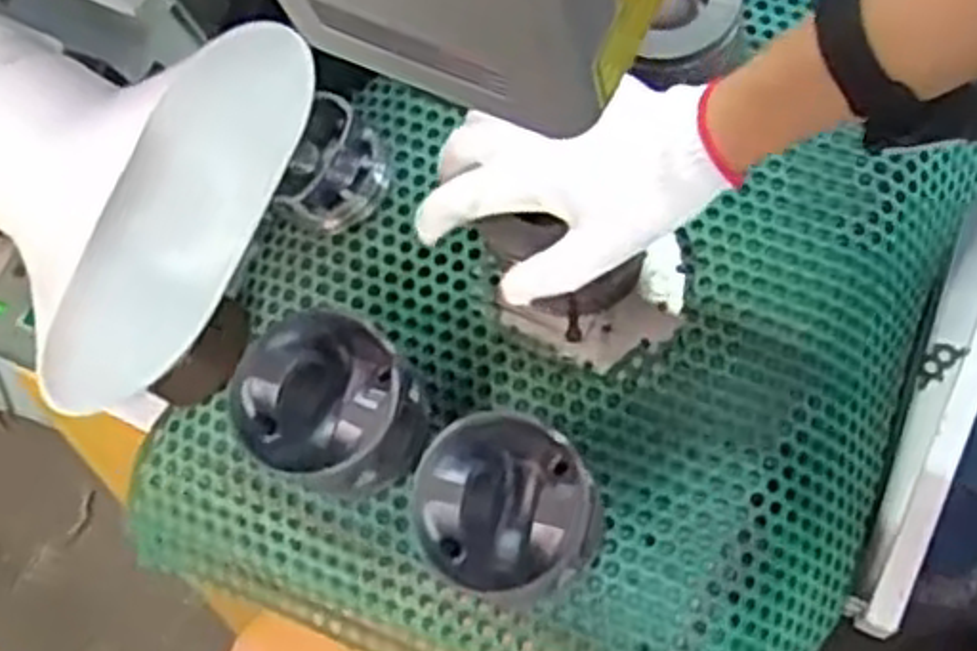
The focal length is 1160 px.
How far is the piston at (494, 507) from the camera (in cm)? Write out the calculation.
Endpoints: (409, 507), (601, 507)
True size ~ 10.0 cm
Size in pixels = 601 - 409 = 192 px
Distance from the camera = focal length * true size / size in pixels = 1160 * 10.0 / 192 = 60.4 cm
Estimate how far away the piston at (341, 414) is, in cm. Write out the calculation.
Endpoints: (228, 405), (428, 405)
True size ~ 10.8 cm
Size in pixels = 428 - 228 = 200 px
Distance from the camera = focal length * true size / size in pixels = 1160 * 10.8 / 200 = 62.6 cm
